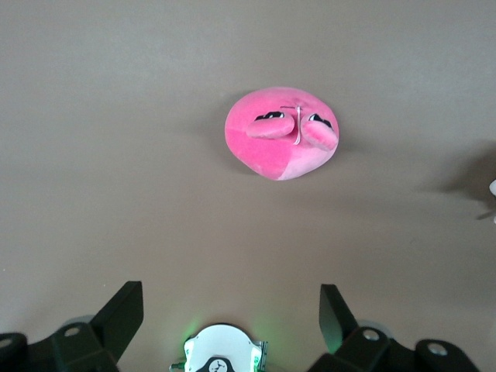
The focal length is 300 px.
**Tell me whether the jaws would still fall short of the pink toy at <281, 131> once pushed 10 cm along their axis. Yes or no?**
Yes.

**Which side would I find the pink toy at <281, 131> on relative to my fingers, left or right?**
Right, as far as I can tell.

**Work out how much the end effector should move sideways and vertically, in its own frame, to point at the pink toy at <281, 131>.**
Move the gripper 4.9 cm right and 11.6 cm up.

